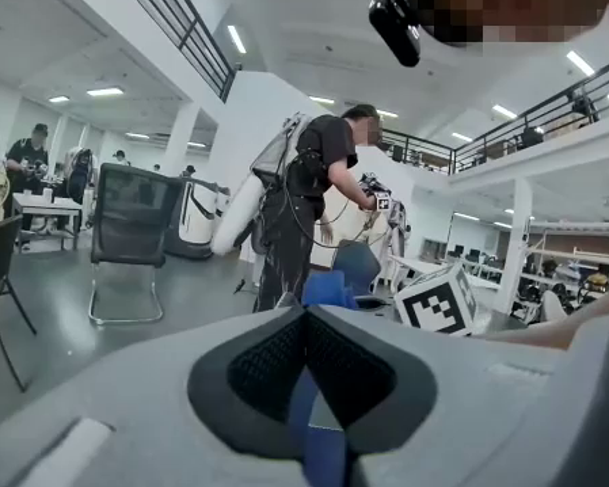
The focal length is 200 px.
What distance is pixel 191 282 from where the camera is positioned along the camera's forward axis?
6.365 feet

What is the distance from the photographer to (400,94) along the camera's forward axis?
5.193m

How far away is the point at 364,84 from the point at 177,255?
23.341 feet

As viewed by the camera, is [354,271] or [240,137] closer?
[354,271]

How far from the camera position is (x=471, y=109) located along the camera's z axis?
14.737 feet

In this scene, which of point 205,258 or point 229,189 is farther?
point 229,189

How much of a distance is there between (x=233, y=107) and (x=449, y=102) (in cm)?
647.7

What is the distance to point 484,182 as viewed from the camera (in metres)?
3.281

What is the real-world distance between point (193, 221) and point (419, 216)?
597.5 cm

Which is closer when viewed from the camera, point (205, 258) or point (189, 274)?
point (189, 274)

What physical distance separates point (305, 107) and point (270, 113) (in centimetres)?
67.1

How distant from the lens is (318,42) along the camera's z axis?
408.5 centimetres

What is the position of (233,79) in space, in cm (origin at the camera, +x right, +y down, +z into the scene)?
(-153.2, -338.1, 331.0)

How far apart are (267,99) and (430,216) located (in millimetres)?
5618

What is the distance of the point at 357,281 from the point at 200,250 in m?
2.047

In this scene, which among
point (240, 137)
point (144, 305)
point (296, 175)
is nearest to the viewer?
point (296, 175)

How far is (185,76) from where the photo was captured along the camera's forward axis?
6.977 feet

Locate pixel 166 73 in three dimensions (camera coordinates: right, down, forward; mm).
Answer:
(-1876, -2140, 1812)

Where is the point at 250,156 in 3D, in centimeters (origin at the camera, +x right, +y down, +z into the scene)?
(-98.2, -152.4, 335.0)

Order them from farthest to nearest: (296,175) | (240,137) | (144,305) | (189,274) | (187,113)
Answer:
(240,137) → (187,113) → (189,274) → (144,305) → (296,175)

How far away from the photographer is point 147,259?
110.5 cm

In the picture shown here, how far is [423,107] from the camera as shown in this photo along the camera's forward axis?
17.715ft

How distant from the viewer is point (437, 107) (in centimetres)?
513.3
